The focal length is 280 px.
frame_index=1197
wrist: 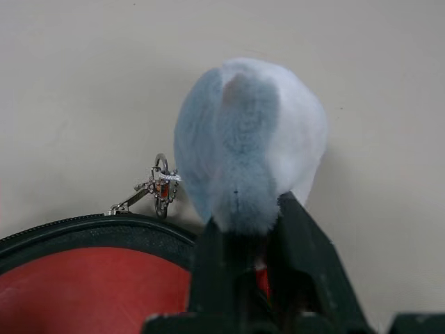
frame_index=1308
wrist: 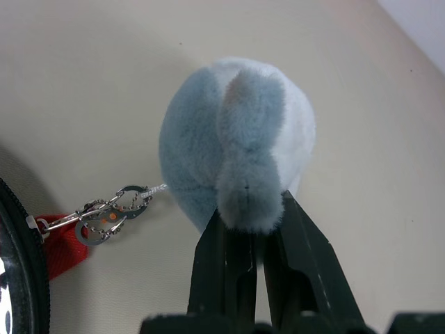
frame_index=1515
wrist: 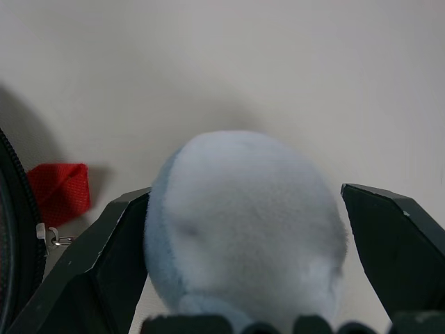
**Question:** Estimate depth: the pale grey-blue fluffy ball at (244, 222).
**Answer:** Approx. 2.9 inches.

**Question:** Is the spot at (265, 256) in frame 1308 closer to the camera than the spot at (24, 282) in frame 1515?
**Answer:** Yes.

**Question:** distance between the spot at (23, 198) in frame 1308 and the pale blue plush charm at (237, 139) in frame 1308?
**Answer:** Approx. 4.4 inches.

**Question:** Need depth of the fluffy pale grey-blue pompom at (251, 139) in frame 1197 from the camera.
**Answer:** Approx. 2.6 inches.

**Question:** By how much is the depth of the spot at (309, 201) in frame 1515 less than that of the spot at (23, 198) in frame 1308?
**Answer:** 1.7 inches.

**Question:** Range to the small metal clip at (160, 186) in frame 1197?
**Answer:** Approx. 5.3 inches.

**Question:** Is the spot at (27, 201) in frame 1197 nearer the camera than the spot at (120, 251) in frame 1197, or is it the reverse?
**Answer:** The spot at (120, 251) in frame 1197.

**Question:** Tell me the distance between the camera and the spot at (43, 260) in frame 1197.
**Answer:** Approx. 4.4 inches.

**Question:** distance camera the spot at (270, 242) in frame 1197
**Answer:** Approx. 2.6 inches.

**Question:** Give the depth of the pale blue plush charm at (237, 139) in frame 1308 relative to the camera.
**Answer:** Approx. 2.6 inches.

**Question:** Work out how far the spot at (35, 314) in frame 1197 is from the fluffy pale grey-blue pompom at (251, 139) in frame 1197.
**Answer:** Approx. 4.3 inches.

